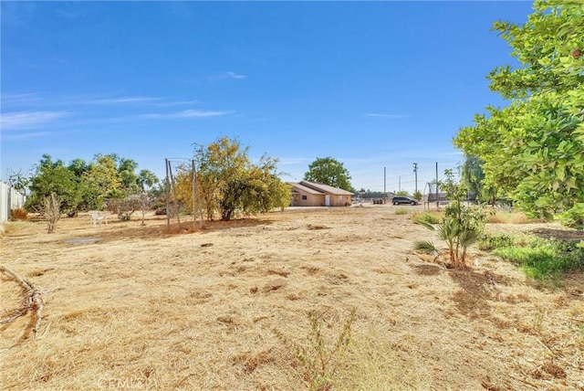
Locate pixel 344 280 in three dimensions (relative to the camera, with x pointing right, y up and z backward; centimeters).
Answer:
(89, -144, -449)

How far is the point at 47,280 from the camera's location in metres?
4.59

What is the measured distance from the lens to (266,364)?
2357 millimetres

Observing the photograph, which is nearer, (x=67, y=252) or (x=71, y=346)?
(x=71, y=346)

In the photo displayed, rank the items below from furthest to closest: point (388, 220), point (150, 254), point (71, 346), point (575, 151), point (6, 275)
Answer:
point (388, 220), point (150, 254), point (6, 275), point (71, 346), point (575, 151)

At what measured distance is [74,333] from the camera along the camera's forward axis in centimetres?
283

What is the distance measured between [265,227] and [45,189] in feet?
49.8

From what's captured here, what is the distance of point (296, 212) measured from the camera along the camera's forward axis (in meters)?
24.8

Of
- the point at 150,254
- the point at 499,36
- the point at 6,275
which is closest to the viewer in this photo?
the point at 499,36

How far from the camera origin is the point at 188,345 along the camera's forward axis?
103 inches

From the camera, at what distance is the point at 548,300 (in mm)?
3934

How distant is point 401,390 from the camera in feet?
6.57

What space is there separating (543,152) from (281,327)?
3021 millimetres

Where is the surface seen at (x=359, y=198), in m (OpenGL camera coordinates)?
(14.74, -0.70, -58.28)

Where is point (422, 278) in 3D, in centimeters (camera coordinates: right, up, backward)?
(237, -150, -481)

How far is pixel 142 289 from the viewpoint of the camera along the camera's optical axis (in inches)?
164

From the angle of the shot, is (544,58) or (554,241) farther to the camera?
(554,241)

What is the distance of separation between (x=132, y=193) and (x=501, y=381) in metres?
23.7

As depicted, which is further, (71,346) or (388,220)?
(388,220)

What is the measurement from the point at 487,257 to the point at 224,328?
667 cm

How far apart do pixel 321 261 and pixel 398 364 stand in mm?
3278

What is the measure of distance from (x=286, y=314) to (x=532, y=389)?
2.32 meters

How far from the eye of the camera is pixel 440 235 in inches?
231
